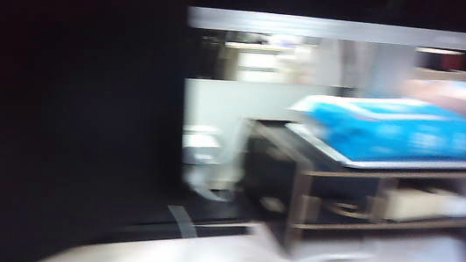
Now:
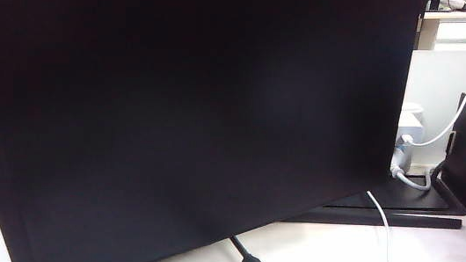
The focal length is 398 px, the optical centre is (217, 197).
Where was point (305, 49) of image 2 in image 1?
[91, 76]
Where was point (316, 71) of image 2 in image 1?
[105, 98]
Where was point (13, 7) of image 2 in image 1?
out of view
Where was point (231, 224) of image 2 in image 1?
[28, 254]
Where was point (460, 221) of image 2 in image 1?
[250, 227]
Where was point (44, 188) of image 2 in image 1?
out of view
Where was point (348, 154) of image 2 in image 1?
[149, 175]
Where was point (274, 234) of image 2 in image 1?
[85, 257]
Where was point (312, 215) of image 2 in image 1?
[124, 234]
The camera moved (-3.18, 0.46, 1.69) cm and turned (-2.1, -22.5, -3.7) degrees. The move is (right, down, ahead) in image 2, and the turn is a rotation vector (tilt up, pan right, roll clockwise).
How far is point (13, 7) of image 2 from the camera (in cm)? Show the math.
Match in image 1: out of view, so can't triangulate
Depth by eye ≈ 21.0 cm
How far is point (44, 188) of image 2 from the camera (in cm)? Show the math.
Match in image 1: out of view, so can't triangulate
Depth by eye ≈ 25.8 cm
